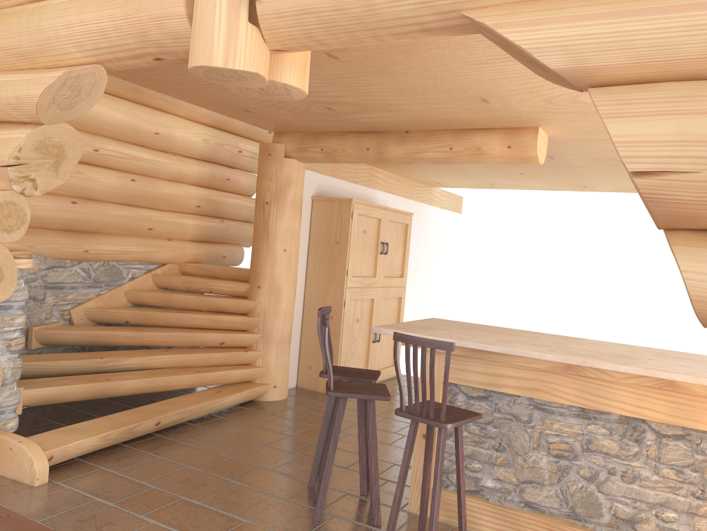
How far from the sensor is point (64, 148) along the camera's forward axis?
4.21 metres

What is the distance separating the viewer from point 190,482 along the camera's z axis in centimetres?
445

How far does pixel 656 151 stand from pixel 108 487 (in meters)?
3.99

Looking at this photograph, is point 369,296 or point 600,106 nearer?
point 600,106

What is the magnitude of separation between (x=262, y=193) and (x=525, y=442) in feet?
13.7

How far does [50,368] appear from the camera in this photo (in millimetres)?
5465

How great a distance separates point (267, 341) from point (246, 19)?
4.52 metres

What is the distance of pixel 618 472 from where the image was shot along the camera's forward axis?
3697mm

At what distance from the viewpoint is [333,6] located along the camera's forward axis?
273cm

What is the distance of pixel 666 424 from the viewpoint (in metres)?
3.54

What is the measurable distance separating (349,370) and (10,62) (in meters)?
3.14

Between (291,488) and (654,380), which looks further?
(291,488)

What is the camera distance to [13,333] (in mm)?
4531

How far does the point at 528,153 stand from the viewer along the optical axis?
5604mm

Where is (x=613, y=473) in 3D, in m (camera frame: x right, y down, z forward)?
(1.57, 1.25, 3.70)

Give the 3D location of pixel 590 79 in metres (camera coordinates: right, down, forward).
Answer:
(0.88, -0.69, 2.28)

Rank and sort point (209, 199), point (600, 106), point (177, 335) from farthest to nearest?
point (209, 199) > point (177, 335) > point (600, 106)

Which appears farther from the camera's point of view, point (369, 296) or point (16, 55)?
point (369, 296)

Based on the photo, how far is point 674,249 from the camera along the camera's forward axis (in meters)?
2.10

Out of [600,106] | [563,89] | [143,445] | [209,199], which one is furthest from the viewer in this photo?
[209,199]

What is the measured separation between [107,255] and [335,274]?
2600 millimetres

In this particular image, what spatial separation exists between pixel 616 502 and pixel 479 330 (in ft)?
4.79

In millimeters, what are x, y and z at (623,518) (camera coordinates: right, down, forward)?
(1613, 1510, 3654)
